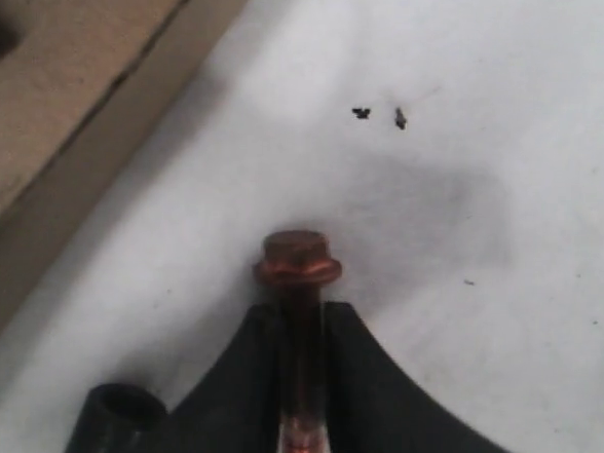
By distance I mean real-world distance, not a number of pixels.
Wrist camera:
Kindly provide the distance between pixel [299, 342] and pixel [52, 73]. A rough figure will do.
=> 3 in
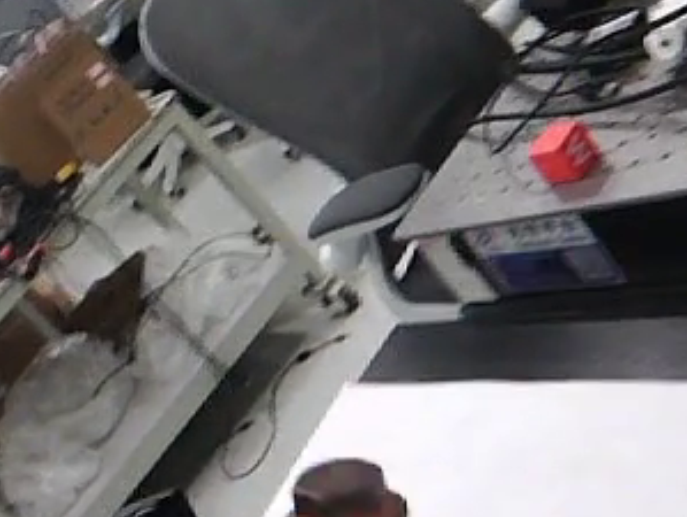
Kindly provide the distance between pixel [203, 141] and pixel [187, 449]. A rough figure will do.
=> 34 in
